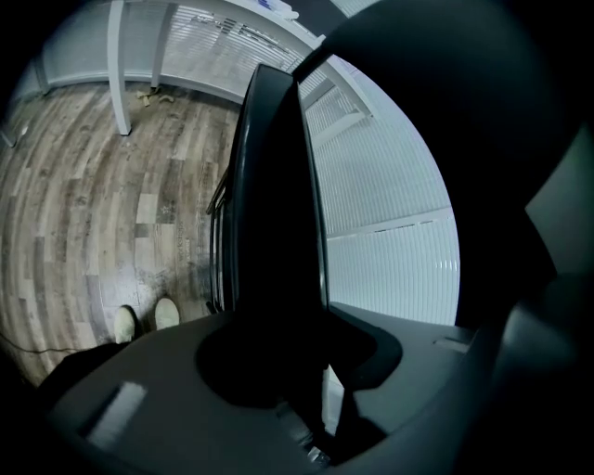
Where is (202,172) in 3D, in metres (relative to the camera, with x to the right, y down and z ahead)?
(-0.511, -0.354, 0.655)

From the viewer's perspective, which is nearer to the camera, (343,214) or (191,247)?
(191,247)

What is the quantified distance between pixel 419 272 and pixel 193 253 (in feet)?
3.403

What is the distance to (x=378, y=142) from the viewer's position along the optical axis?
60.4cm

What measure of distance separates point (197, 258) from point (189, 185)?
38.3 cm

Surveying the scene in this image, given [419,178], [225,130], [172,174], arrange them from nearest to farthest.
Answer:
[419,178]
[172,174]
[225,130]

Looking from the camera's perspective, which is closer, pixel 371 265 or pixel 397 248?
pixel 397 248

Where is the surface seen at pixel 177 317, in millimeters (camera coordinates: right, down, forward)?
(-537, 378, 473)

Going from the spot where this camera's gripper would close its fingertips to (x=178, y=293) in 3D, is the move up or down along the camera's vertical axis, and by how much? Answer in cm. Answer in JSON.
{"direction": "down", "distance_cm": 21.4}

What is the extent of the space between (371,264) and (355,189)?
0.423 m

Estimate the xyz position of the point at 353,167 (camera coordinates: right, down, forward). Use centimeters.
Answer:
(34.1, -40.1, 73.7)

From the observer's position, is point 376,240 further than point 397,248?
Yes

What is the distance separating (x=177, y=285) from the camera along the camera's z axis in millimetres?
512

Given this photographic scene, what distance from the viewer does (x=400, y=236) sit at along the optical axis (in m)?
0.553

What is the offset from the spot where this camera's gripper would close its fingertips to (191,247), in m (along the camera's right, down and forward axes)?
(-0.504, 0.002, 0.473)

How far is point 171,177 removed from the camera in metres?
0.544

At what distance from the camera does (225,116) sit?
0.768 metres

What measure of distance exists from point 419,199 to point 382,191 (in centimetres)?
17.8

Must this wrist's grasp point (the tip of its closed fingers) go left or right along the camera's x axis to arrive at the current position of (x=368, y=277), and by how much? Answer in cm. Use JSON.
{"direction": "right", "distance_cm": 38.2}

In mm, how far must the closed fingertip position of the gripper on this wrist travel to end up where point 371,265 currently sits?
681

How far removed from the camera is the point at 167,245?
51.0cm

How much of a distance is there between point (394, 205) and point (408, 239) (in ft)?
0.567

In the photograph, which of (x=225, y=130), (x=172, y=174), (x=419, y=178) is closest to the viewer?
(x=419, y=178)

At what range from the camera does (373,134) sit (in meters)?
0.618

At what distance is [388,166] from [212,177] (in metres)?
0.939

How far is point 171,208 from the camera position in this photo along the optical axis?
1.765ft

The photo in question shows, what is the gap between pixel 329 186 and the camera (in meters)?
0.874
